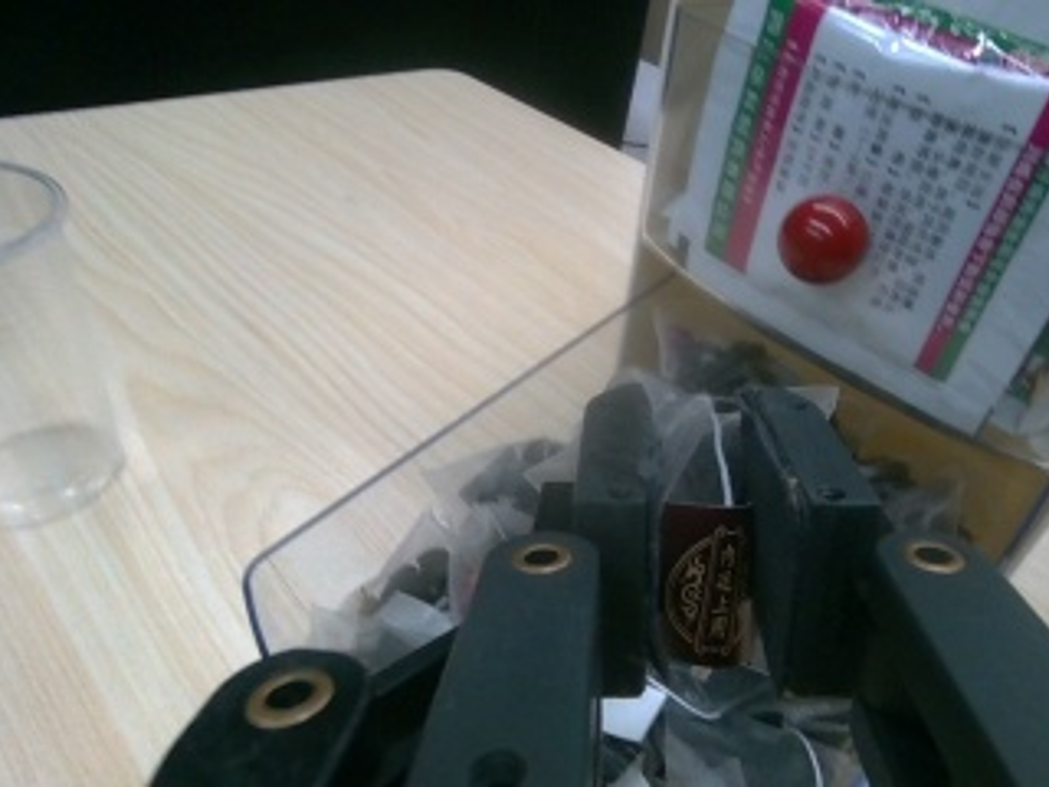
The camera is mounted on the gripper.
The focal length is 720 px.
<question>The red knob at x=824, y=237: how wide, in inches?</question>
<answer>0.7</answer>
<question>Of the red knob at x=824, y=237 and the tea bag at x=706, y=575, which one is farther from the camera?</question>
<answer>red knob</answer>
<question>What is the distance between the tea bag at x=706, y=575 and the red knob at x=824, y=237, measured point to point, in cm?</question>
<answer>7.5</answer>
